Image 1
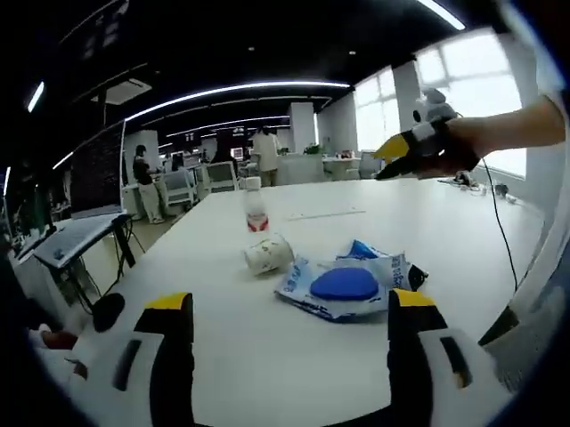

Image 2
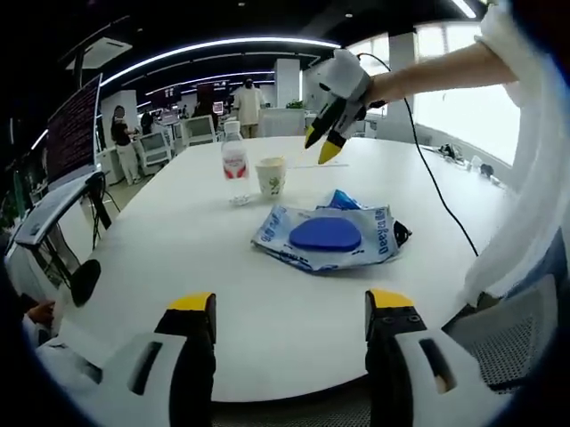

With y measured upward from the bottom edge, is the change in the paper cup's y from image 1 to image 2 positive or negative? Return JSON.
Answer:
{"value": "positive"}
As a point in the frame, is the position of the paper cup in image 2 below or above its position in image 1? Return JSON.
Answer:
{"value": "above"}
